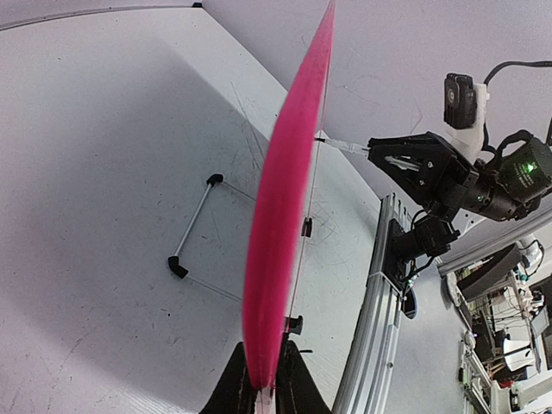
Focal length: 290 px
Query: what depth is the surface at column 355, row 229 at
[m]
Result: Looks like 0.579 m.
Query: Compute the norm of the vector from the surface at column 345, row 238 to the surface at column 170, row 344. [m]
Result: ~0.383 m
Query: I need to know which of the surface at column 170, row 344 and the surface at column 220, row 323 is farther from the camera.
Result: Farther: the surface at column 220, row 323
Query: The surface at column 181, row 359 vs the surface at column 278, row 38: is the first one farther from the camera?
Result: no
Query: How far off is the surface at column 345, row 238 from whoever took this picture? [m]
Result: Roughly 0.539 m from the viewpoint.
Query: If I'm looking through this camera, how far away is the surface at column 337, row 236? [m]
Result: Looks like 0.525 m.
